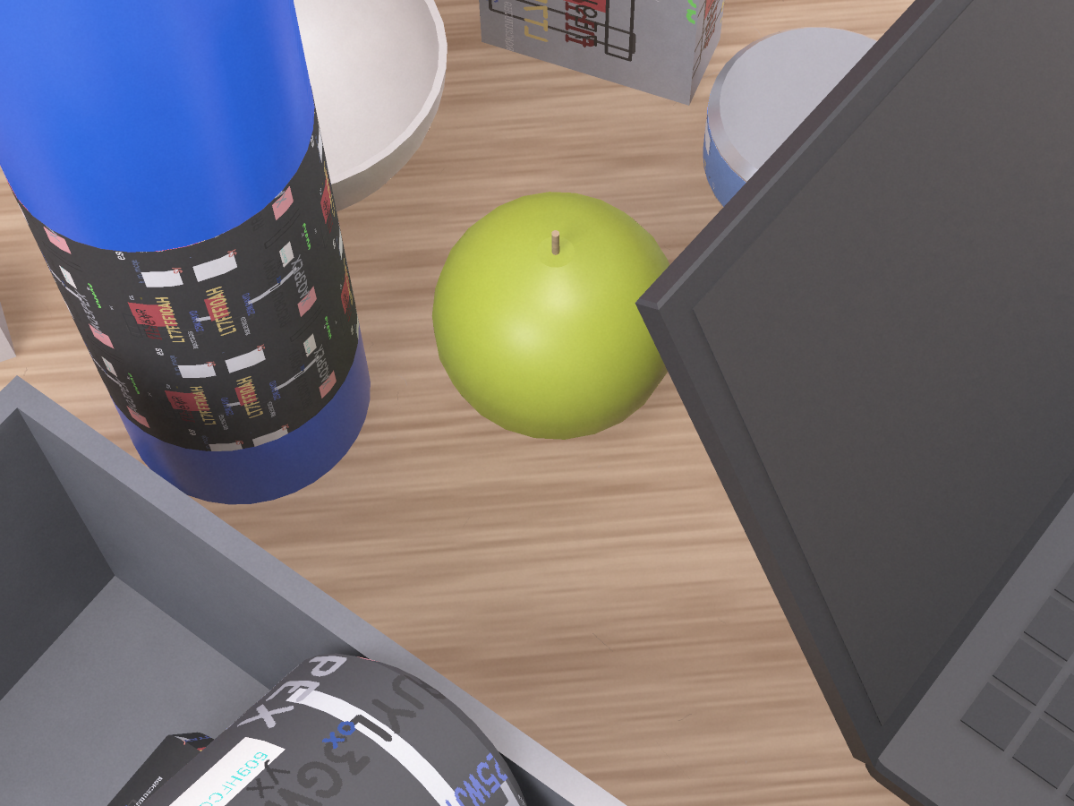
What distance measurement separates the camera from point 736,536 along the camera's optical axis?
58.2cm

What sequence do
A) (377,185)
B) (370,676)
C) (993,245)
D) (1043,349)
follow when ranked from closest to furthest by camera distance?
(370,676)
(993,245)
(1043,349)
(377,185)

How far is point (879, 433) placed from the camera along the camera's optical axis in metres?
0.486

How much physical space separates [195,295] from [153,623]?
0.462 feet

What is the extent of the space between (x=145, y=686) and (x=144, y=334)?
12.9 cm

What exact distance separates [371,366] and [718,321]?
21.9 cm

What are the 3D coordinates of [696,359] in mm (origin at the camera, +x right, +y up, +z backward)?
(40, 11, -424)

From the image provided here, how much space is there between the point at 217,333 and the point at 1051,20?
0.258 metres

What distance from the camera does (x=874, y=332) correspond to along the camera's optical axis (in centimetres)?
47.2

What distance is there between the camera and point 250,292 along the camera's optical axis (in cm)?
48.6

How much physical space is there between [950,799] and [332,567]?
0.215m

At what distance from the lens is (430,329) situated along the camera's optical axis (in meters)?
0.625

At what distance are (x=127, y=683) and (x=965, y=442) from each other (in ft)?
0.914

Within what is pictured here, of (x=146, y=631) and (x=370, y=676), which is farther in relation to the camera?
(x=146, y=631)

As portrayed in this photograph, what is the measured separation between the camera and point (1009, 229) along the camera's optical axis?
0.506 metres

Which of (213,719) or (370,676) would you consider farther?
(213,719)

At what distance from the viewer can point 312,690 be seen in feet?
1.379

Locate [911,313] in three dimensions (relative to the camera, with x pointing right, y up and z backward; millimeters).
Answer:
(106, 25, -482)

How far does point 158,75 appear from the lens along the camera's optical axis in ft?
1.310

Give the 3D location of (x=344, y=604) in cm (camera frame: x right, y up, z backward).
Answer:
(-6.5, -6.8, -57.2)

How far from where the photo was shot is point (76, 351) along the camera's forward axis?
2.042ft

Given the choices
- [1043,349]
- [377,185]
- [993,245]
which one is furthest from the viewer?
[377,185]

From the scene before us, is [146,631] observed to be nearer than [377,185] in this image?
Yes
